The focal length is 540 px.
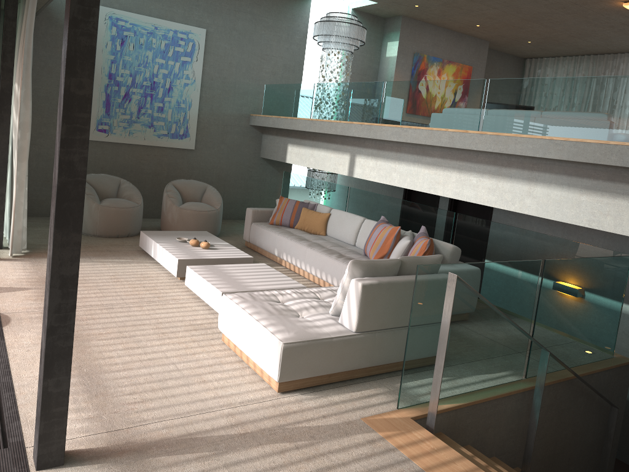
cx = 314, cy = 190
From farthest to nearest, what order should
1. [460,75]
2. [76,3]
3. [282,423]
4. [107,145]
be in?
[460,75] > [107,145] > [282,423] > [76,3]

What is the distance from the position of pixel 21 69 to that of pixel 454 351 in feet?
17.3

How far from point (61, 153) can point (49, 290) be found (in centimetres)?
63

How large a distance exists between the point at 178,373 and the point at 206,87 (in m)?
6.50

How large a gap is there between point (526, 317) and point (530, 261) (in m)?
0.45

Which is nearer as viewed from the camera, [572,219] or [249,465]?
[249,465]

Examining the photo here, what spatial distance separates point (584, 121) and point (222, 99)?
6.30 metres

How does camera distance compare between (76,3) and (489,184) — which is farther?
(489,184)

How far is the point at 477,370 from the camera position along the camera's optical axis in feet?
13.1

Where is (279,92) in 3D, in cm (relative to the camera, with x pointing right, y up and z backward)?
(-61, 171, -948)

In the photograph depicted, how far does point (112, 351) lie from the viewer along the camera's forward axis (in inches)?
155

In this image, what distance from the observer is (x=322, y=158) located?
844 cm

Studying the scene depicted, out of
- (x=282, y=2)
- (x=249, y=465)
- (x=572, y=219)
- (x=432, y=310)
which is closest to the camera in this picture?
(x=249, y=465)

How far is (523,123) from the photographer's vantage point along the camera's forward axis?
212 inches

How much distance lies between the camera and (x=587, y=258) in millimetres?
4588

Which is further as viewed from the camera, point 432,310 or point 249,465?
point 432,310

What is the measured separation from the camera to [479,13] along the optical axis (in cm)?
1001

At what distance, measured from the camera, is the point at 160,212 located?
9.28 meters

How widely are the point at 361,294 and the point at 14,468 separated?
7.30 ft

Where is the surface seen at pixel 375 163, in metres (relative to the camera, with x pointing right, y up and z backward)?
(0.82, 0.36, -7.39)

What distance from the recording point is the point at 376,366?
405cm

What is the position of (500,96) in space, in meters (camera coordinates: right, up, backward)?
(1.93, 0.98, -5.63)

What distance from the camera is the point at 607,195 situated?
15.6ft
